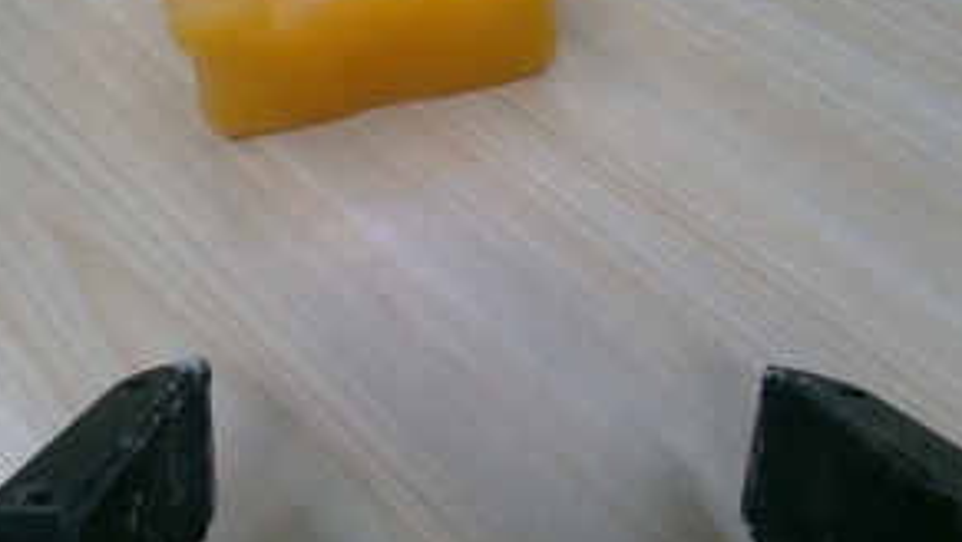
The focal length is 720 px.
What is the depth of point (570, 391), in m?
0.12
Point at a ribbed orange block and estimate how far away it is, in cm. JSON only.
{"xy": [325, 34], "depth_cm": 12.3}
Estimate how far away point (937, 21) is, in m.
0.15
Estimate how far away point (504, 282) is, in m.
0.13
